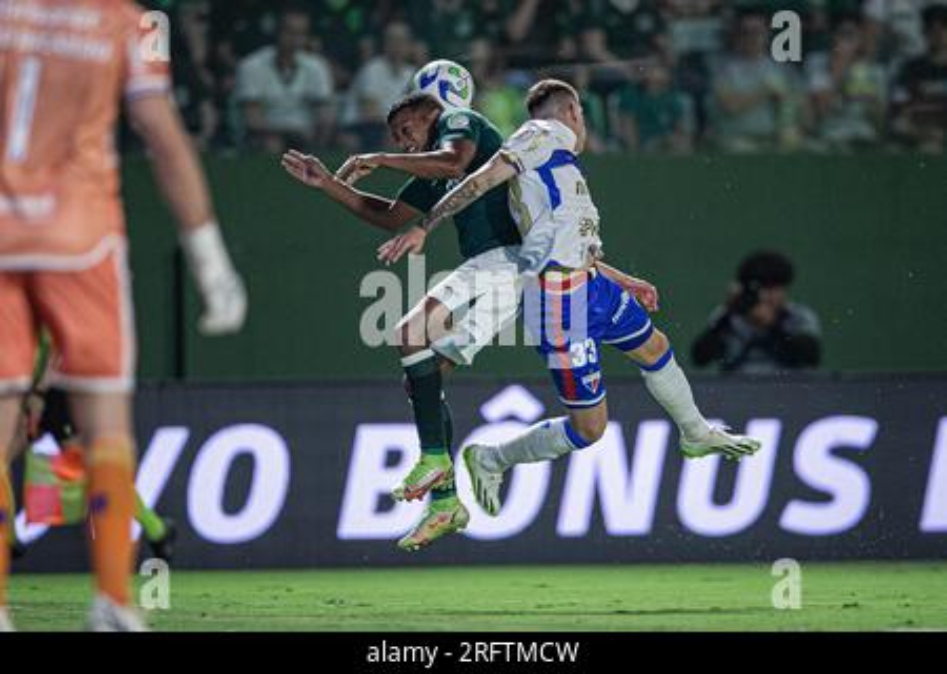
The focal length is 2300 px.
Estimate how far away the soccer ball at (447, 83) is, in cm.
1152.3
